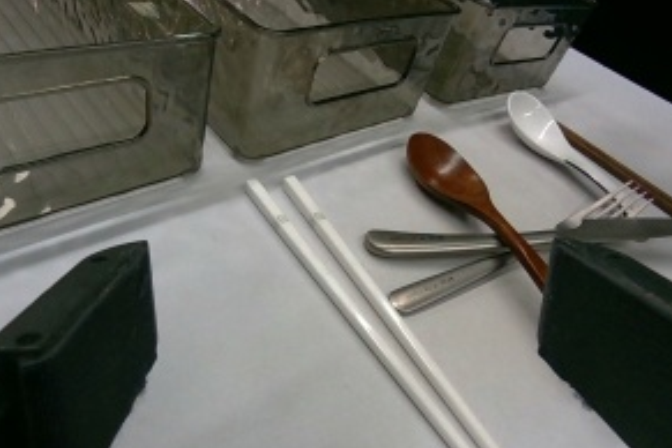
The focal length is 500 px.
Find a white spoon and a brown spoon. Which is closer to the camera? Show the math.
White spoon: at (534, 125), depth ≈ 36.5 cm
Brown spoon: at (444, 172), depth ≈ 28.7 cm
Depths: 28.7 < 36.5
Closer: brown spoon
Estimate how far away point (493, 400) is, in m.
0.20
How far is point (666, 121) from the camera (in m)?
0.47
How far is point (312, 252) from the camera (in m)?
0.24
